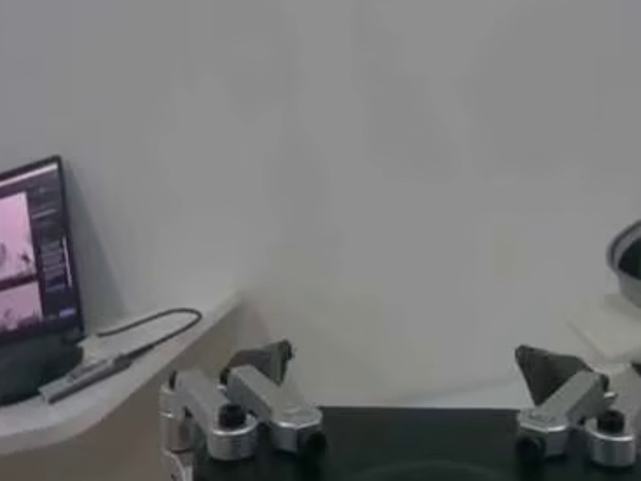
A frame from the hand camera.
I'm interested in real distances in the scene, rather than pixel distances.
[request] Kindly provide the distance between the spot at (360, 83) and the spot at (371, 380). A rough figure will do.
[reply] About 40 cm.
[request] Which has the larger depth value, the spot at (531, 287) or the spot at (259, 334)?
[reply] The spot at (259, 334) is further away.
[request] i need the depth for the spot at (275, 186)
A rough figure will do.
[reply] Somewhere near 80 cm.
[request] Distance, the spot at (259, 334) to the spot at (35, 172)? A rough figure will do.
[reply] Roughly 40 cm.
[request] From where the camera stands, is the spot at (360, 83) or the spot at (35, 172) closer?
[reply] I'd say the spot at (360, 83).
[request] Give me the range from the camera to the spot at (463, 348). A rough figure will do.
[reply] Around 75 cm.
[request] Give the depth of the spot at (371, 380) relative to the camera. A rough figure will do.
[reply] Maybe 79 cm.
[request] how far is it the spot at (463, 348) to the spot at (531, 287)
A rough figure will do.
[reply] Best guess: 12 cm.
